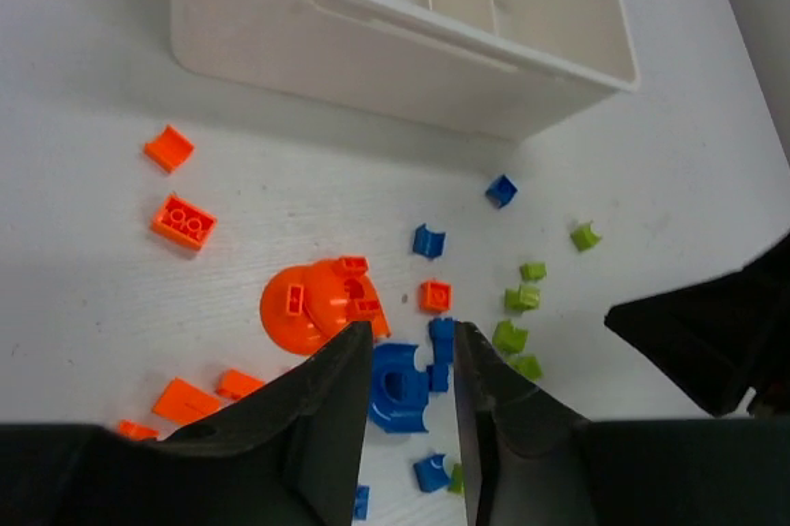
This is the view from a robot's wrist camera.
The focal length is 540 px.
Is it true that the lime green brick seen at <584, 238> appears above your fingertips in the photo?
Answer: Yes.
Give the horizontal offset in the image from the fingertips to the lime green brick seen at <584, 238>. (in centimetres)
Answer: It's 11.2 cm right.
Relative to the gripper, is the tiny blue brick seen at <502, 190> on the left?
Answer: No
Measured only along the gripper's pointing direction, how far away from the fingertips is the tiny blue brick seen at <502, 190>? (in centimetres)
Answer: Around 18.9 cm forward.
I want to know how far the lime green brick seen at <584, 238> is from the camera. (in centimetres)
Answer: It's 39.4 cm away.
